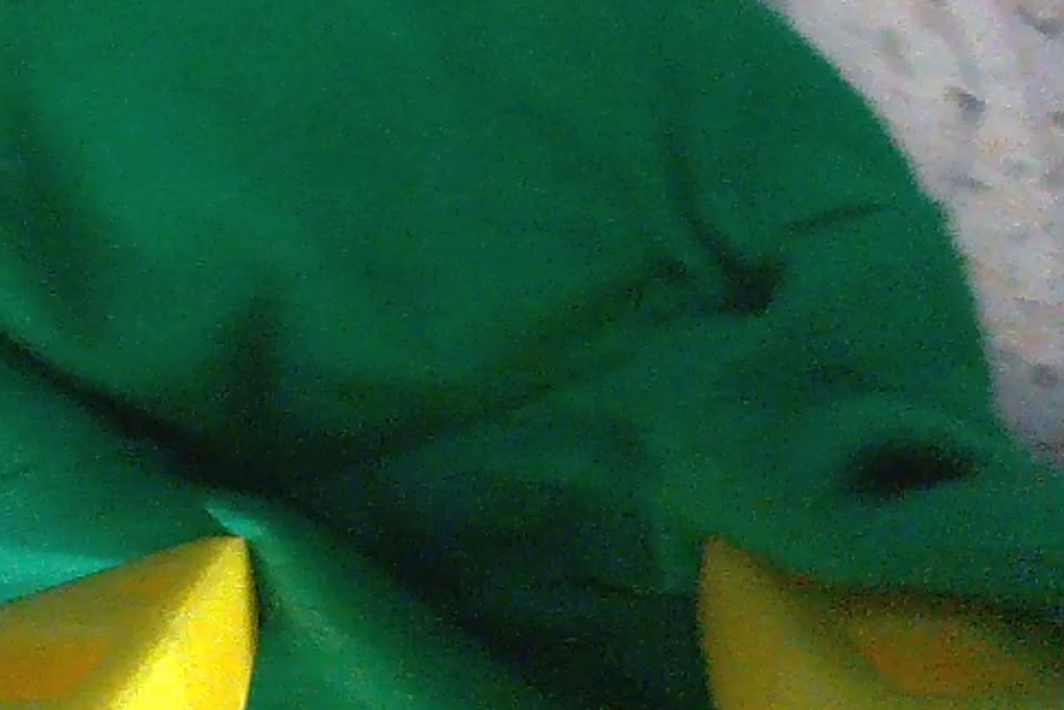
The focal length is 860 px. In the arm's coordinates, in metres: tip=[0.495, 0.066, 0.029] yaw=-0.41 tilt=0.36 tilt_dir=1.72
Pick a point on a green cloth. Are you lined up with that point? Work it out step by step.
Green cloth: at (268, 158)
Where the gripper would land: (491, 538)
Offset right in the picture: about -0.026 m
Offset up in the picture: about 0.045 m
Picture right, in the arm's axes = (cos(yaw), sin(yaw)) = (cos(-0.41), sin(-0.41)) = (0.917, -0.399)
Picture up, in the arm's axes = (-sin(yaw), cos(yaw)) = (0.399, 0.917)
Move = offset right * picture right + offset up * picture up = -0.026 * (0.917, -0.399) + 0.045 * (0.399, 0.917) = (-0.006, 0.052) m
New position = tip + move = (0.495, 0.066) + (-0.006, 0.052) = (0.489, 0.118) m
Length of the move = sqrt((-0.006)^2 + 0.052^2) = 0.052 m
Lined up (within 0.02 m)? 0.052 >= 0.02, so no
